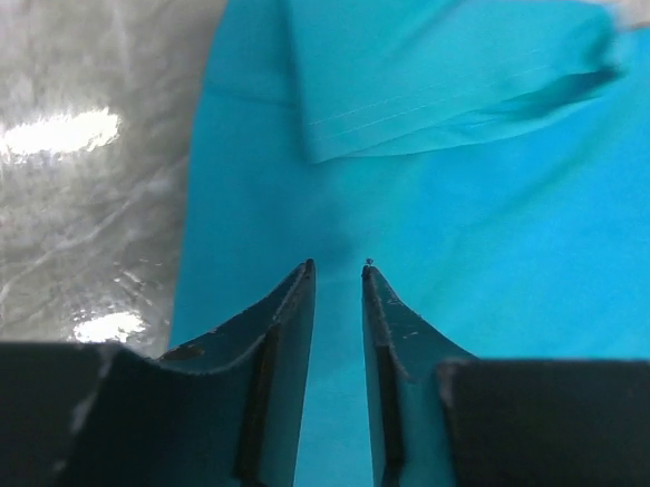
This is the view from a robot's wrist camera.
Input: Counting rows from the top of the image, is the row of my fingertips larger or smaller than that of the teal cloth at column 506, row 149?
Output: larger
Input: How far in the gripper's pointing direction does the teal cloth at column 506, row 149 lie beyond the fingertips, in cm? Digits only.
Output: 7.6
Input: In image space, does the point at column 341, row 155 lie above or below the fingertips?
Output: above
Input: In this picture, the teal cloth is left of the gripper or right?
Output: right
